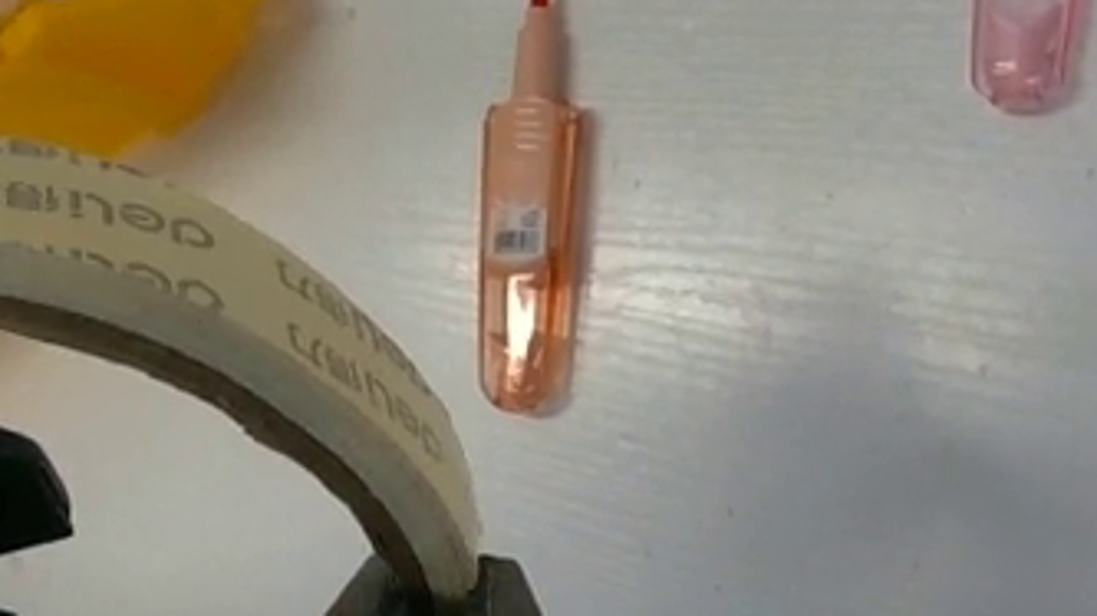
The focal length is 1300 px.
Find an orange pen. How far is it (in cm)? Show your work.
Location: (535, 133)
Endpoints: (481, 200), (577, 202)
Size in the image = √((577 - 481)² + (202 - 200)²) = 96 px
Physical size ≈ 2.6 cm
Distance from the camera = focal length · physical size / size in the image = 1300 · 2.6 / 96 = 35.2 cm
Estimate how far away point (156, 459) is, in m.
0.421
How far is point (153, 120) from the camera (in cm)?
40.9
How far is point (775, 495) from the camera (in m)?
0.321
